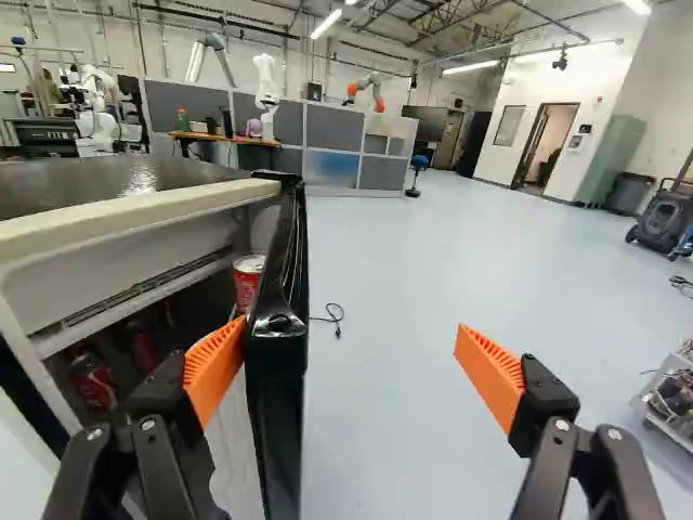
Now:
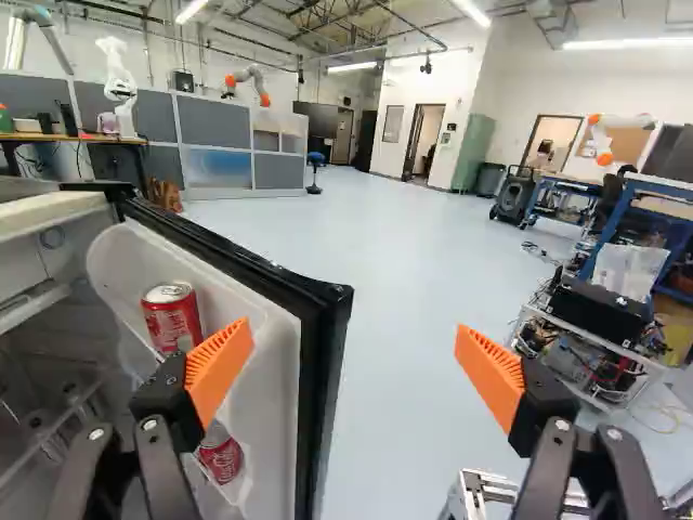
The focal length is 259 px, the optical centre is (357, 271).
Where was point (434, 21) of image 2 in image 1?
[576, 12]
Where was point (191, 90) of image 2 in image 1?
[318, 99]
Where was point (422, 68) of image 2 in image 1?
[555, 64]
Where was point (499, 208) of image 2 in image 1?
[641, 230]
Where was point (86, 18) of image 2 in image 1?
[241, 39]
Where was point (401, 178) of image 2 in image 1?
[510, 185]
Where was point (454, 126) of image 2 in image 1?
[588, 128]
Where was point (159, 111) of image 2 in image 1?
[291, 117]
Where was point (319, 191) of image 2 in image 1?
[418, 194]
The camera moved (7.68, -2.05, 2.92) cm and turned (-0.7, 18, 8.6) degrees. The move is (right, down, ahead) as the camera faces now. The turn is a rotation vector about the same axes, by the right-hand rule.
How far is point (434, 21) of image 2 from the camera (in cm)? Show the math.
Same point in image 1: (576, 12)
Lens distortion: too large to triangulate
Depth by eye ≈ 564.1 cm
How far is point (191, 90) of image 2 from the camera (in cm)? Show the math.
Same point in image 1: (318, 99)
Lens distortion: small
With the camera's turn undone = (318, 99) rotated by (0.7, -18, -8.6) degrees = (196, 88)
Parallax in x = 196 − 191 = 5 px, too small to triangulate
Depth by eye ≈ 297.4 cm
